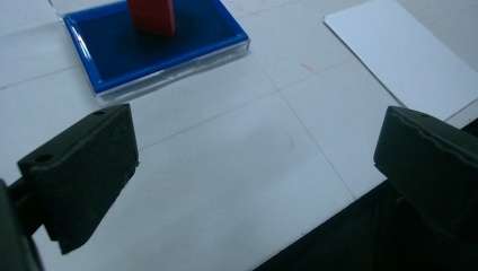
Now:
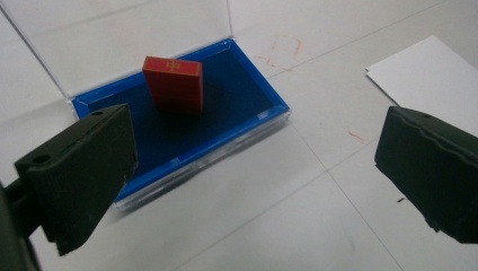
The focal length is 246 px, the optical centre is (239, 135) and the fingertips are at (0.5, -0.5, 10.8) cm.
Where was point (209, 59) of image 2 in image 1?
out of view
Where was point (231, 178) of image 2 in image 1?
[196, 90]
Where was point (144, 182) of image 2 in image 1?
[120, 80]
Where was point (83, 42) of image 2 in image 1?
out of view
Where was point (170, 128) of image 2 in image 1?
[146, 45]
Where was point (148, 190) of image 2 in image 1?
[123, 91]
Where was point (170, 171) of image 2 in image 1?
[144, 74]
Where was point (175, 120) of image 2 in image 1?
[150, 39]
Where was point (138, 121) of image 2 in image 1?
[119, 38]
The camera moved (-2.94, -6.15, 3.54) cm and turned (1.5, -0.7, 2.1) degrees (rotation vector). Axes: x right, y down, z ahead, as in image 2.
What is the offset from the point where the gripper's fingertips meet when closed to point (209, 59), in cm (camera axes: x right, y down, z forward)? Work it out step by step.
Match in image 1: out of view, so can't triangulate
Depth by eye ≈ 20.1 cm
Right of the camera = (x - centre x) × depth / focal length = (209 - 239) × 20.1 / 246 = -2.5 cm
Down from the camera = (y - centre y) × depth / focal length = (59 - 135) × 20.1 / 246 = -6.2 cm
Offset = (right, down, depth) - fingertips = (-2.5, -6.2, 20.1) - (0.5, -0.5, 10.8) = (-3.0, -5.7, 9.3) cm
Would the fingertips close on that exact spot? no
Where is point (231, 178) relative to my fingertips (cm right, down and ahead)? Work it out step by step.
Match in image 1: (196, 90)
Lens distortion: small
Without the rotation = (196, 90) rotated by (-1.5, 0.7, -2.1) degrees = (198, 98)
Disparity in y = 98 - 178 = -80 px
Pixels from centre = 98 - 135 = -37 px
Depth = (focal length × move down - pixels from centre × move ahead) / disparity = (246 × (-6.15) - (-37) × 3.54) / (-80) = (-1512.9 - (-130.98)) / (-80) = -1381.92 / (-80) = 17.3 cm
Right of the camera = (x - centre x) × depth / focal length = (231 - 239) × 17.3 / 246 = -0.6 cm
Down from the camera = (y - centre y) × depth / focal length = (178 - 135) × 17.3 / 246 = 3.0 cm
Offset = (right, down, depth) - fingertips = (-0.6, 3.0, 17.3) - (0.5, -0.5, 10.8) = (-1.1, 3.5, 6.5) cm
Would the fingertips close on that exact spot? no
